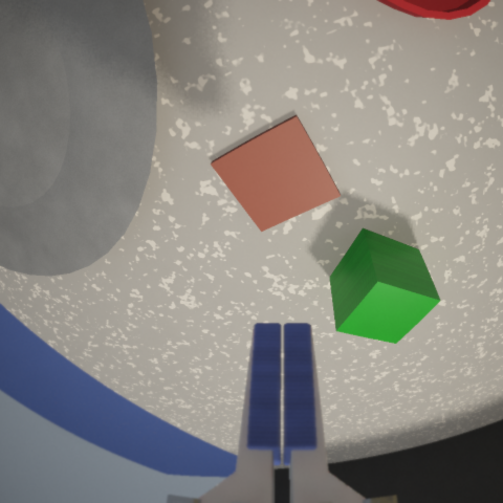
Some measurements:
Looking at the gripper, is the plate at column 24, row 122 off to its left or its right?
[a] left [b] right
[a]
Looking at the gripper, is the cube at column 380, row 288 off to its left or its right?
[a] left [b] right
[b]
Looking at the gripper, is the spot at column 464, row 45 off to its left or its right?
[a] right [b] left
[a]
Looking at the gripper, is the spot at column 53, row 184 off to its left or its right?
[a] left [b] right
[a]
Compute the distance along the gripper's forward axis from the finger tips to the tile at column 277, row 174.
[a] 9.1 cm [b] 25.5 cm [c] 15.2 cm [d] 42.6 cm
[a]
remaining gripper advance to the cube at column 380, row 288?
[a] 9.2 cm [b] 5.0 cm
[b]
